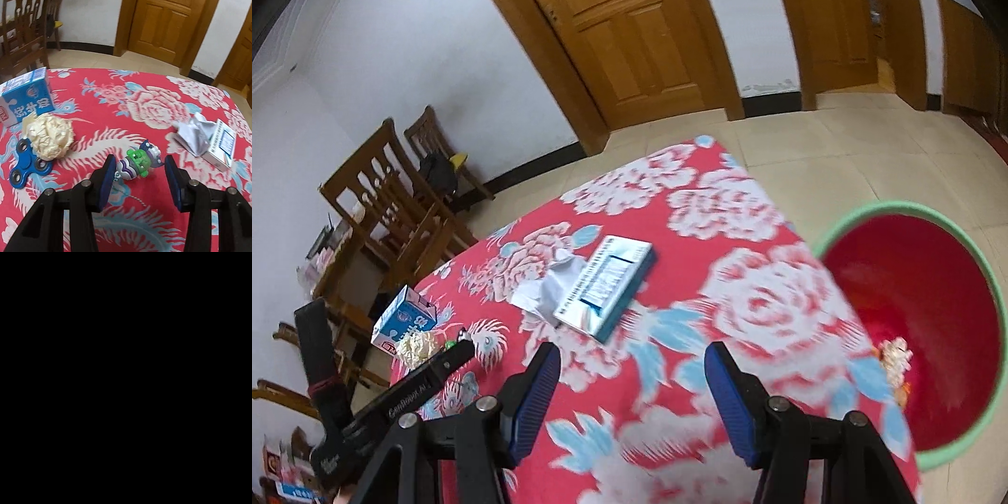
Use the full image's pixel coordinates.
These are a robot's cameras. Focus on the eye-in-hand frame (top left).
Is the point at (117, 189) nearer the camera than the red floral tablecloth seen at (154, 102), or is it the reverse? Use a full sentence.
The nearer to the camera, of the point at (117, 189) and the red floral tablecloth seen at (154, 102), is the point at (117, 189).
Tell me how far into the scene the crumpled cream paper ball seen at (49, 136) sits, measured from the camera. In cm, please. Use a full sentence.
From the viewpoint of this photo, the crumpled cream paper ball seen at (49, 136) is 11.7cm away.
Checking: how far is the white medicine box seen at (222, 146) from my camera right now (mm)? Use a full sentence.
Seen from the camera, the white medicine box seen at (222, 146) lies at a depth of 164mm.
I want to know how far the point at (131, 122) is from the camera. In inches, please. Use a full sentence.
The estimated depth of the point at (131, 122) from the camera is 7.9in.
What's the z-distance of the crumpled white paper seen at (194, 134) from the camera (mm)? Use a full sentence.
The crumpled white paper seen at (194, 134) has a depth from the camera of 173mm.
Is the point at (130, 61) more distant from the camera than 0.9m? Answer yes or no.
yes
